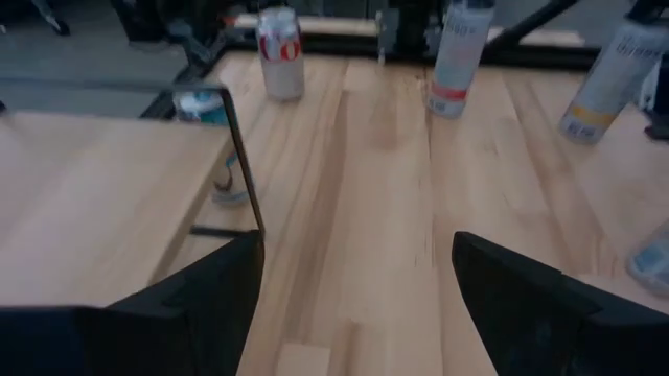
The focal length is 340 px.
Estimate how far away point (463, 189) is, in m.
0.41
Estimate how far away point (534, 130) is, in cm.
49.9
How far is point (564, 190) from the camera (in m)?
0.41
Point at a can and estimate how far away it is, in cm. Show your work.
Location: (277, 30)
Edge pixels: (259, 55), (301, 51)
Apparent size = sqrt((301 - 259)^2 + (55 - 51)^2) = 42 px
Physical size ≈ 6.2 cm
Distance = focal length * physical size / apparent size = 340 * 6.2 / 42 = 50.2 cm
